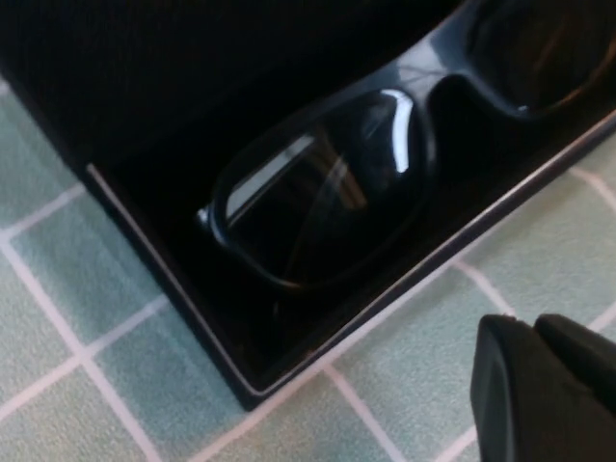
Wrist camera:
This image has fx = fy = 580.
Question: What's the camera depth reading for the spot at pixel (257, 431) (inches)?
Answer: 5.8 in

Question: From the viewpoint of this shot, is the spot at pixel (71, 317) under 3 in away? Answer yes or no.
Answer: no

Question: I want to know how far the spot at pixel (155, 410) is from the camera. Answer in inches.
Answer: 5.9 in

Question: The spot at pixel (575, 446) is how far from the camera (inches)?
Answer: 2.6 in

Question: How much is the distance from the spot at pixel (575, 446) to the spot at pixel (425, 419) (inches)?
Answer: 3.6 in

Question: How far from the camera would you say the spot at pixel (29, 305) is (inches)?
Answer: 6.1 in

